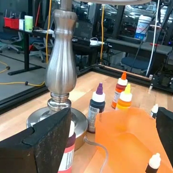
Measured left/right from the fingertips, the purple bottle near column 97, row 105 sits 0.018 metres left.
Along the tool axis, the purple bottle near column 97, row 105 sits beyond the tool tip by 0.211 metres.
